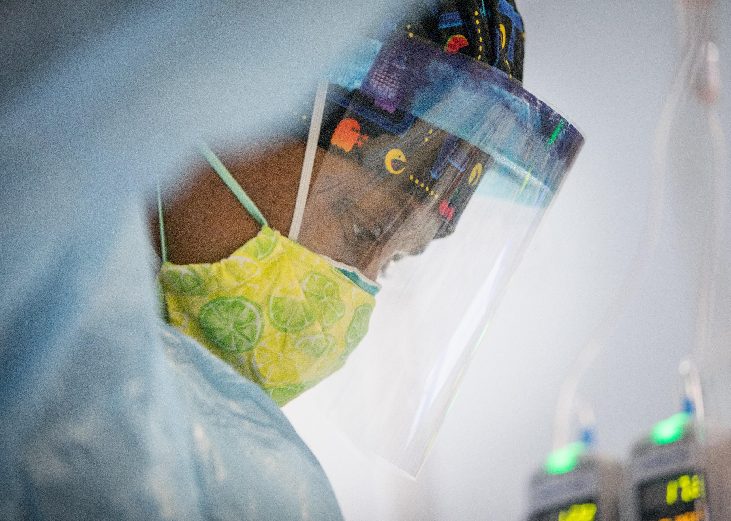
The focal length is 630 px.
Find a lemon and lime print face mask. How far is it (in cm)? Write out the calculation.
Location: (270, 307)
Edge pixels: (165, 255), (354, 347)
Apparent size = √((354 - 165)² + (347 - 255)²) = 210 px
True size ≈ 11.7 cm
Depth = focal length · true size / apparent size = 630 · 11.7 / 210 = 35.1 cm
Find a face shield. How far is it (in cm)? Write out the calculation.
Location: (425, 224)
Edge pixels: (389, 458), (447, 52)
Apparent size = √((447 - 389)² + (458 - 52)²) = 410 px
True size ≈ 24.1 cm
Depth = focal length · true size / apparent size = 630 · 24.1 / 410 = 37.0 cm
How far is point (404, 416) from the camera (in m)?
0.40
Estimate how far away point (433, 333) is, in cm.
40.3
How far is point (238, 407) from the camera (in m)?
0.32
